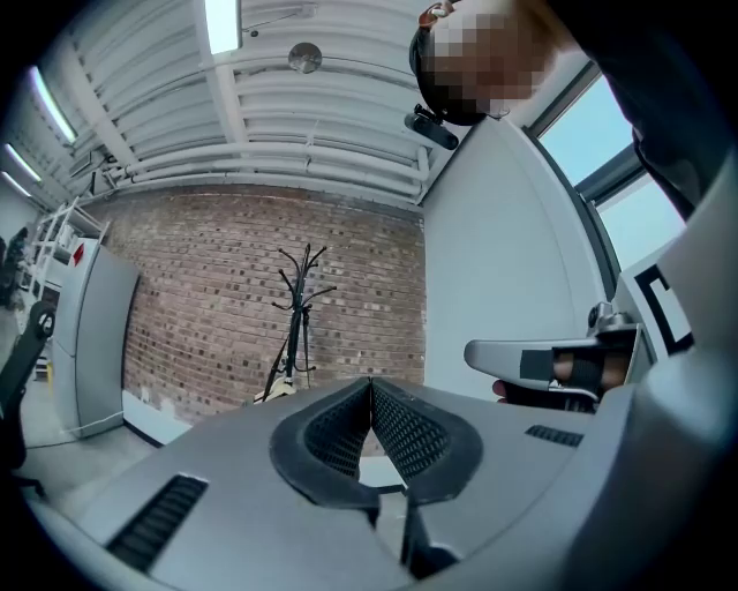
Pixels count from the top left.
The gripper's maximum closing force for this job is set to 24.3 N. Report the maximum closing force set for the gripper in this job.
The maximum closing force is set to 24.3 N.
Along the viewing direction, how far away is the spot @ (280, 387)? Round it. Tell me briefly.
The depth is 0.7 metres.
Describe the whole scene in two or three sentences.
The view is a wide fisheye shot of an indoor room with a brick wall, a white wall with windows on the right, and a white ceiling with exposed pipes and lights. A black coat rack stands near the brick wall, and a tall grey cabinet is on the left. A person with a blurred face leans in at the upper right, and dark textured gripper fingers are in the foreground.
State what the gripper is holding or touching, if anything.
The gripper does not appear to be holding anything.
Depth estimate for the black coat rack @ (298, 318), please. Round it. Tell me briefly.
It's about 0.9 metres away.
How far off is the spot at (415, 232) from whoever took this picture? Round it. Tell me briefly.
I'd say 1.6 metres.
